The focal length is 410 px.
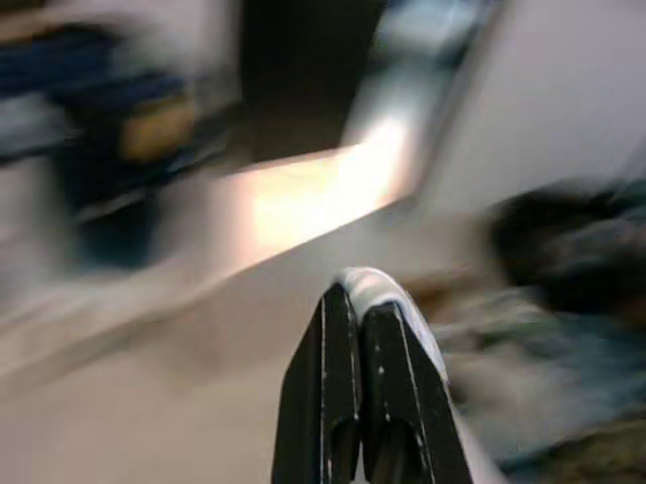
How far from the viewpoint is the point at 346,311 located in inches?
3.54

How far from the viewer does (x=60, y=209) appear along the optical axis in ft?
2.631

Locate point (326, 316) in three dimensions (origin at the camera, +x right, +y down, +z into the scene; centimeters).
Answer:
(-0.1, 1.7, 8.7)

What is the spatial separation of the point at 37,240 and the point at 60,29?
0.417 metres

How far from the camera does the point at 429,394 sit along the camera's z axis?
0.071m

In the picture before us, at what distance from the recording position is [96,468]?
850 mm

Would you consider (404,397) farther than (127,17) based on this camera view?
No

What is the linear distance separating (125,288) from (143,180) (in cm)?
24.5

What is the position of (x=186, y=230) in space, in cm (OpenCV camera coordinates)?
(-30.7, -1.5, 87.4)

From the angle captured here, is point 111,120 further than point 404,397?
Yes

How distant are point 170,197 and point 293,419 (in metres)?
0.841

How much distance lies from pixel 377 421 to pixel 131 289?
93.6 cm

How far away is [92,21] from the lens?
832 mm

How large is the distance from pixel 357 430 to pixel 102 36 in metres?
0.968

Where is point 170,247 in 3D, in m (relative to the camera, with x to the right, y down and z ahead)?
(-0.343, 0.022, 0.876)

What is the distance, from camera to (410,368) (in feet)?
0.246

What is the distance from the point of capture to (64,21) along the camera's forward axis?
0.823 m

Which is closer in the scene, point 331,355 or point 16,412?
point 331,355

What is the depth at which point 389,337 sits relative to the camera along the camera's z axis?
0.265 ft

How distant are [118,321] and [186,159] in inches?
15.48

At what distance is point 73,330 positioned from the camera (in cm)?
87.2
